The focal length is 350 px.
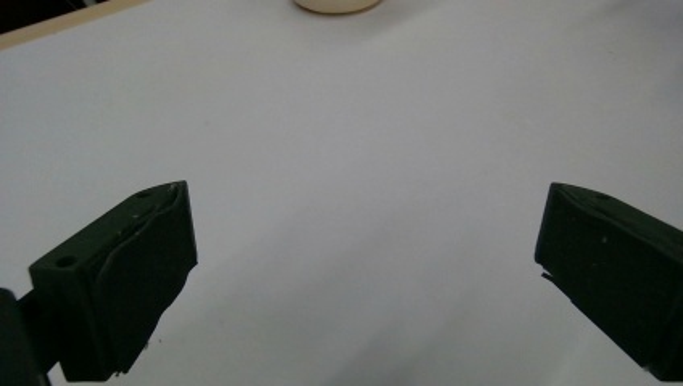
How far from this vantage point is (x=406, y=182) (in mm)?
199

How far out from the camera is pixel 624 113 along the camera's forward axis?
22.7 centimetres

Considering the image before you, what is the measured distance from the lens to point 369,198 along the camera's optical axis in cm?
19.3

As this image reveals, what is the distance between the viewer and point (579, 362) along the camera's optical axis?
0.14 meters

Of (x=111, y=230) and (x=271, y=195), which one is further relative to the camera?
(x=271, y=195)

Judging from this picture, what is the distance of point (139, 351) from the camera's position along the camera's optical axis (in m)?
0.07

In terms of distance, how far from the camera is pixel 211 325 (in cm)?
15.3

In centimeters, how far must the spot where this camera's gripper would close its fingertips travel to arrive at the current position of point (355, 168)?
9.7

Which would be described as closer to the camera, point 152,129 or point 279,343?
point 279,343

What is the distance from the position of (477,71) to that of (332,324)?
0.21 m

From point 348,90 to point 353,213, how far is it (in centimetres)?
10.8

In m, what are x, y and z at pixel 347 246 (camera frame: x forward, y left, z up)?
(0.175, -0.003, -0.027)

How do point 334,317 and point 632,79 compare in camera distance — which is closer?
point 334,317

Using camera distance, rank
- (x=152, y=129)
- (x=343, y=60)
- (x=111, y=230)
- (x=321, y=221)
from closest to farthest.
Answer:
(x=111, y=230)
(x=321, y=221)
(x=152, y=129)
(x=343, y=60)

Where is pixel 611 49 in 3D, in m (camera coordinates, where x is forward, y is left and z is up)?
(0.274, -0.213, 0.114)

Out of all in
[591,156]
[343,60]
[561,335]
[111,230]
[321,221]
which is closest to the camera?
[111,230]

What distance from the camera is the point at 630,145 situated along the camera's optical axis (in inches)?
8.26

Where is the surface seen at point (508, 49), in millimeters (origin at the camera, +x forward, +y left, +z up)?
(280, -134, 117)

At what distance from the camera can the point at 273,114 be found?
24.0 centimetres

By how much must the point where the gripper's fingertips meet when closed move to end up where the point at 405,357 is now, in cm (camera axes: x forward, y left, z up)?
(3.0, -1.6, -6.5)

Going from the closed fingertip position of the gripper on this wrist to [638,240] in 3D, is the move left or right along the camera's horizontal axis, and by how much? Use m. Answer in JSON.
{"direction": "right", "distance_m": 0.046}

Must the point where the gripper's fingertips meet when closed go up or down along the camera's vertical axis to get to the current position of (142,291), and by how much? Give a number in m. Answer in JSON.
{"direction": "down", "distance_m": 0.018}

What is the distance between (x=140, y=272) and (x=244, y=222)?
0.12 meters

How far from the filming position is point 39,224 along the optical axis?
0.19m

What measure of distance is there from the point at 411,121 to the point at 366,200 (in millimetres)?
72

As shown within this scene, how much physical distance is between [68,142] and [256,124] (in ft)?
0.41

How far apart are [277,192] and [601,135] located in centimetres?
20.2
